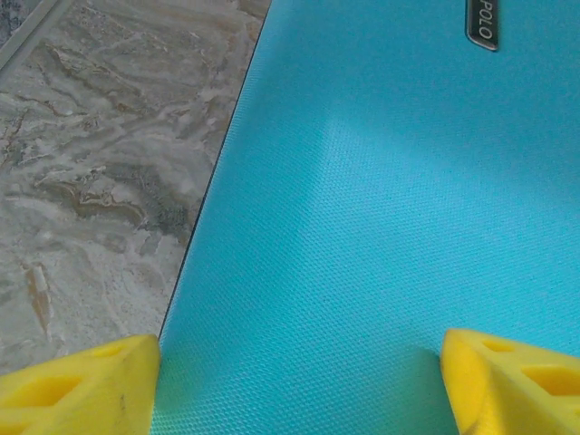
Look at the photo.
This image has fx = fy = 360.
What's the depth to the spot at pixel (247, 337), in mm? 91
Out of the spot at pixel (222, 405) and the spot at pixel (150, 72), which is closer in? spot at pixel (222, 405)
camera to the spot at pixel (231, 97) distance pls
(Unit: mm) 368
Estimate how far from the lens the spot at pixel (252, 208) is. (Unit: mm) 102
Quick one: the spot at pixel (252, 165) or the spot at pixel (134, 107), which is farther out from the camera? spot at pixel (134, 107)
